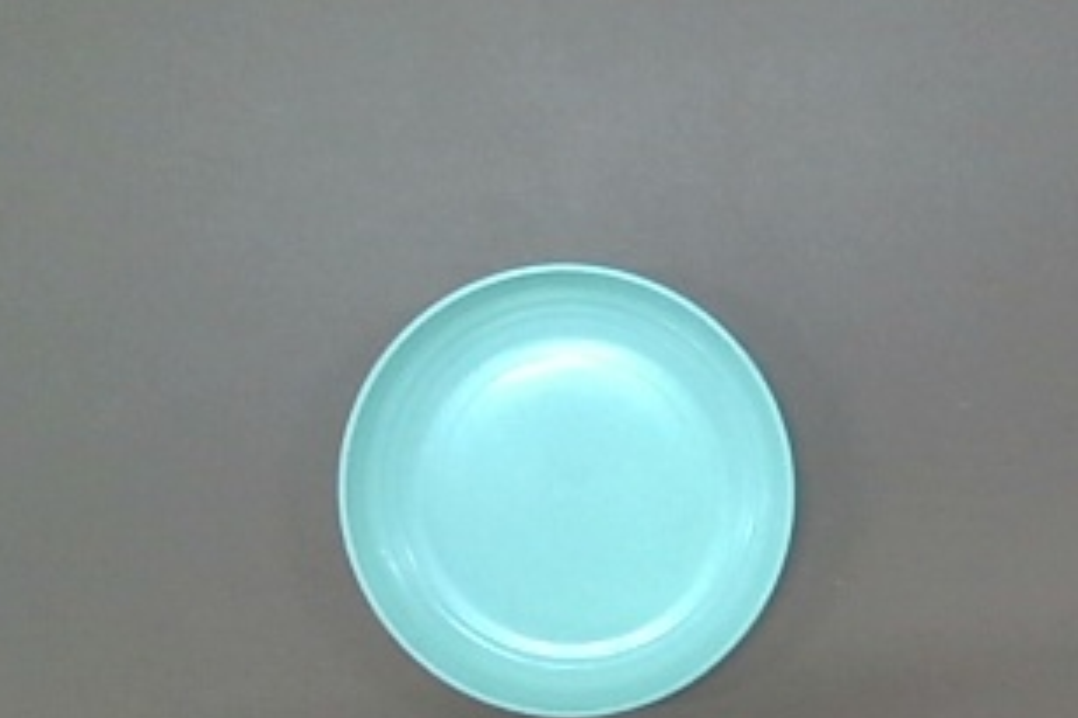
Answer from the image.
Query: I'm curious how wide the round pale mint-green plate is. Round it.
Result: 20 centimeters.
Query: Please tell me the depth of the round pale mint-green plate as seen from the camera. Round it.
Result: 61 centimeters.
